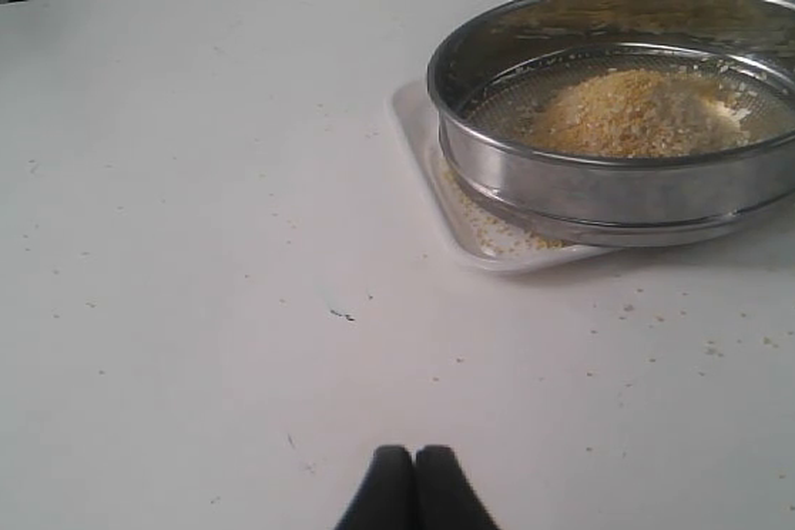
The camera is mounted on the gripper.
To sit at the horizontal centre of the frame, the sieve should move left.
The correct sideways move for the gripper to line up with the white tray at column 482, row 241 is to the right.
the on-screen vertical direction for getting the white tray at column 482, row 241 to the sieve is up
